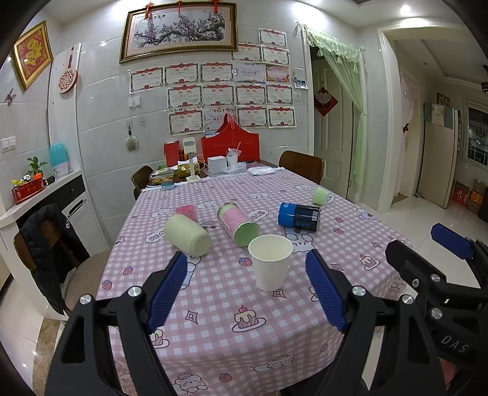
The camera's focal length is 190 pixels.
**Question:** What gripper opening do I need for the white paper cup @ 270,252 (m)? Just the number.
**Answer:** 0.060

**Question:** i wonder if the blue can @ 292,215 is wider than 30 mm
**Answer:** yes

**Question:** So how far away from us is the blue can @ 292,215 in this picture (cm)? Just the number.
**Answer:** 47.5

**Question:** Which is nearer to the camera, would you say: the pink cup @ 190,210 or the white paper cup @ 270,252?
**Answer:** white paper cup

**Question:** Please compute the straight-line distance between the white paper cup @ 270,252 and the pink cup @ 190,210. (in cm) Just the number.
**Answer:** 25.9

